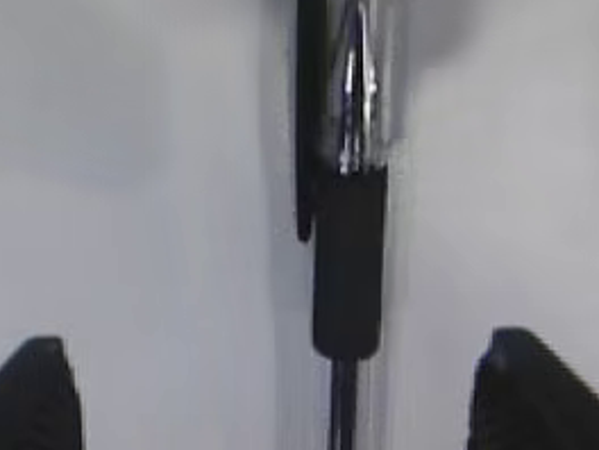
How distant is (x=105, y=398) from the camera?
0.184 m

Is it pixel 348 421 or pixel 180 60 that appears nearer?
pixel 180 60

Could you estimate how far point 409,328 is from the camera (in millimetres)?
176

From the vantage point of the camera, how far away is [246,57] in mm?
156

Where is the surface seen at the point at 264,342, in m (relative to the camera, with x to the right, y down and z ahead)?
(-0.006, 0.018, 0.178)

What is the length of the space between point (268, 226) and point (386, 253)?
18 millimetres

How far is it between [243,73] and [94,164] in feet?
0.089

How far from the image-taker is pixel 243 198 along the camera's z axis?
0.167m

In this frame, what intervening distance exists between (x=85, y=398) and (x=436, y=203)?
6.6cm

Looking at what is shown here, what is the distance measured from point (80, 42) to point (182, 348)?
0.052 meters

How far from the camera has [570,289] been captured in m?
0.172

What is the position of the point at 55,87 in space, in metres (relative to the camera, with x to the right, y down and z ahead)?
(-0.035, -0.020, 0.160)

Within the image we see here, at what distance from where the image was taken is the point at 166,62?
15.7 centimetres

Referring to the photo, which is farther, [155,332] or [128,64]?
[155,332]

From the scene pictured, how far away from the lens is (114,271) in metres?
0.173

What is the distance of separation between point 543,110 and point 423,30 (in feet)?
0.069

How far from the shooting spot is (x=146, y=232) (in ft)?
0.557

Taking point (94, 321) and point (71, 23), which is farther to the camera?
point (94, 321)

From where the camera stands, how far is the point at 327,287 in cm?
16.4

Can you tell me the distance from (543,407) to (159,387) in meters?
0.094

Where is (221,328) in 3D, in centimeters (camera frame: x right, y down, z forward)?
(-1.2, 1.6, 17.7)
